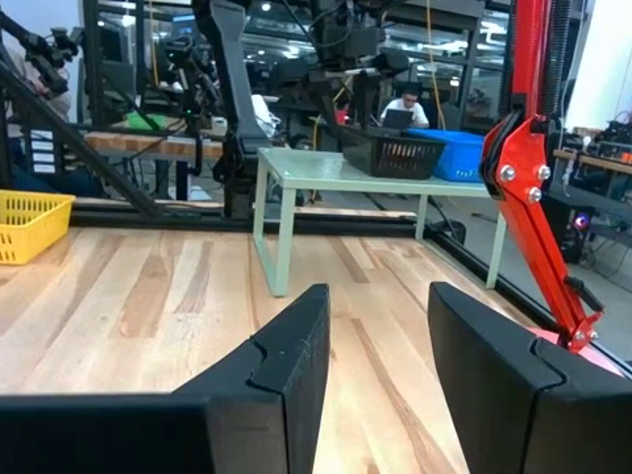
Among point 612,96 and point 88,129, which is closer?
point 88,129

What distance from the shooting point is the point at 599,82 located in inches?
133.24

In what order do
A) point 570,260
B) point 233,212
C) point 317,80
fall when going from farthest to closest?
1. point 570,260
2. point 233,212
3. point 317,80

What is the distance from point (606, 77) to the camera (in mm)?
3377

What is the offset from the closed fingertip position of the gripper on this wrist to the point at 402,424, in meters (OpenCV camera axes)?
(0.052, 0.136, 0.241)

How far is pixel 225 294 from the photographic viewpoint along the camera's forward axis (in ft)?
1.77

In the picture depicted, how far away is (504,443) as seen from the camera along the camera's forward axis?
0.07 meters

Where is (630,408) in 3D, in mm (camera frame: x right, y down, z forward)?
(32, 18, 41)

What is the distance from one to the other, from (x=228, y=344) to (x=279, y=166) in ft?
0.74

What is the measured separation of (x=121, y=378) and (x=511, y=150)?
0.35 meters

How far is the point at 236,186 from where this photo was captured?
2.453 feet

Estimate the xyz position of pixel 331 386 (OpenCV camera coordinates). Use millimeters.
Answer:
(14, 134, 388)

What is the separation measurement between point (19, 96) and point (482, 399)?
0.76 meters

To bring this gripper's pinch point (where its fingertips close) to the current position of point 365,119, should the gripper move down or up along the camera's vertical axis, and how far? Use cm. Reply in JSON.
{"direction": "up", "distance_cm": 18.2}

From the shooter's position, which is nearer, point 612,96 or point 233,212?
point 233,212

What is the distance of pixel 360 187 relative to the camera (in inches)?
19.75

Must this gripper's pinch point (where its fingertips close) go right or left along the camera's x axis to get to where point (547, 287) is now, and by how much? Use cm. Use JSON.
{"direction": "right", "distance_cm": 15.5}

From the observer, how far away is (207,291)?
21.34 inches

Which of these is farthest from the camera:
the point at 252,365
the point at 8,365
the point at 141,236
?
the point at 141,236

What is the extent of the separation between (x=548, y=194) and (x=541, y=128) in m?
3.66

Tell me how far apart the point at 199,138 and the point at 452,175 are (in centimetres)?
125.2

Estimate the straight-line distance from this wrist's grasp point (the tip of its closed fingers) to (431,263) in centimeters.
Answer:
61.1

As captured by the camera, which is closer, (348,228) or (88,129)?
(348,228)

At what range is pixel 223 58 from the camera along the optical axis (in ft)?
2.35

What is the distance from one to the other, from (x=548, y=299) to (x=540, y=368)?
0.30 metres

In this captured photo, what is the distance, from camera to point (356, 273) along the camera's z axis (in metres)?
0.63

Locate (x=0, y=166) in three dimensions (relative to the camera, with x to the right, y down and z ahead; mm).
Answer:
(-460, -103, 662)
